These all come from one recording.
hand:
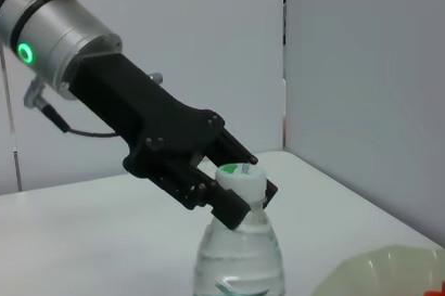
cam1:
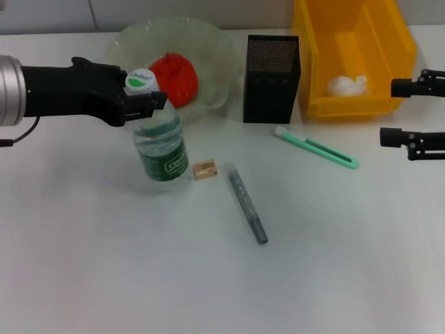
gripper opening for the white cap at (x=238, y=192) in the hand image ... 3.3 cm
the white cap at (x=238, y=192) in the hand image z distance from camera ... 44.0 cm
